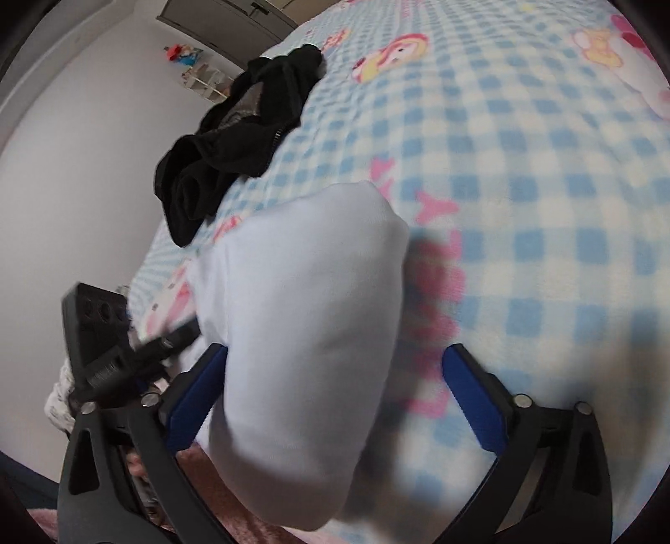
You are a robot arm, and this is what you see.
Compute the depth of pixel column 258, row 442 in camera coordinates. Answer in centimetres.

7.1 centimetres

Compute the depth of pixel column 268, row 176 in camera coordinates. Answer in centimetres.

26.5 centimetres

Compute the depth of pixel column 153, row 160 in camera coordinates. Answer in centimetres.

159.9 centimetres

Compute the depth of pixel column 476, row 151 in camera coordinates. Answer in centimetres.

10.6 centimetres

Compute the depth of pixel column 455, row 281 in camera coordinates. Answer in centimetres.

9.7 centimetres

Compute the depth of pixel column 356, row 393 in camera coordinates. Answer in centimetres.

8.2 centimetres

